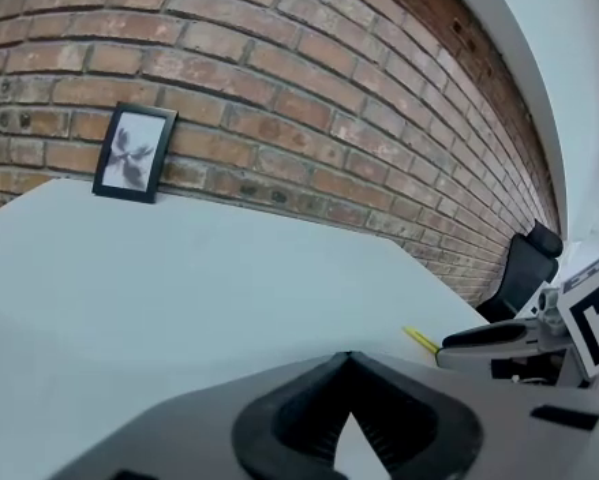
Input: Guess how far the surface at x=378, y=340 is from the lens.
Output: Approximately 20.3 cm
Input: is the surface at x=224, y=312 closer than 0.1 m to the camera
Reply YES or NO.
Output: NO
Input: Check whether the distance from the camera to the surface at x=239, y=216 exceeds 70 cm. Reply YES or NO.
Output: NO
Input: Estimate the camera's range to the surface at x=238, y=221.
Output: Approximately 36.0 cm
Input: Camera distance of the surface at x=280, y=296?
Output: Approximately 22.9 cm
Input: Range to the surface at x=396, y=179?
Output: Approximately 46.8 cm
